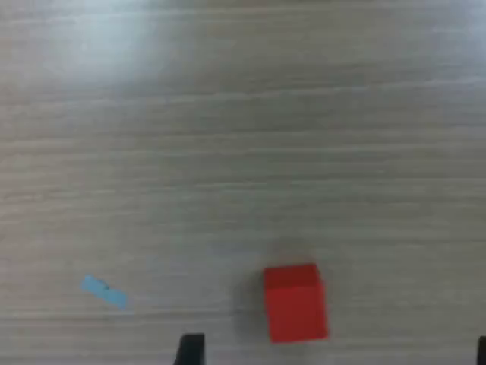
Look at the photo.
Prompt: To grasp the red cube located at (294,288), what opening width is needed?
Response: Roughly 0.025 meters

